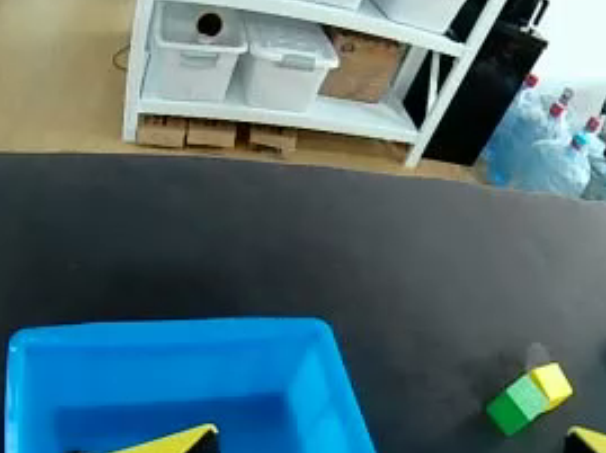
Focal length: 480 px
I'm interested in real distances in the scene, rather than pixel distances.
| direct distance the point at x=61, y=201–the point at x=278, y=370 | 0.23 m |
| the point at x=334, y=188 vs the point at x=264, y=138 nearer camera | the point at x=334, y=188 |
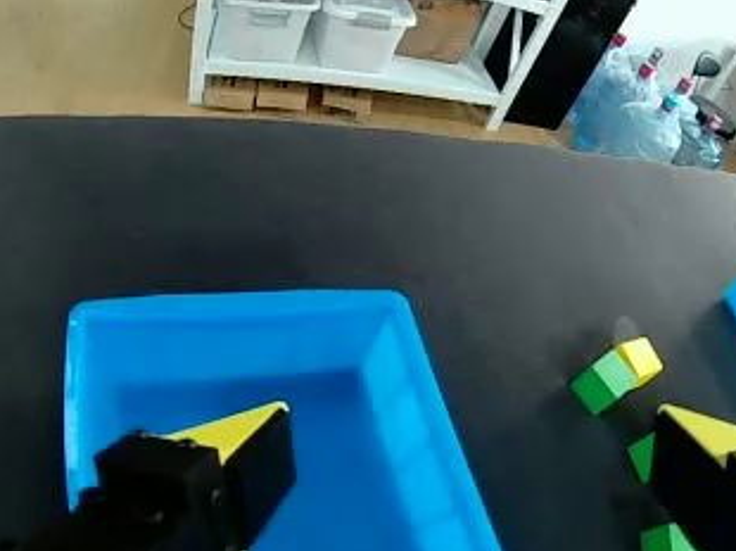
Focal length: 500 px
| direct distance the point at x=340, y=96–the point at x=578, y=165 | 1.22 m |
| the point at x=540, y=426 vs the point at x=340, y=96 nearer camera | the point at x=540, y=426 |
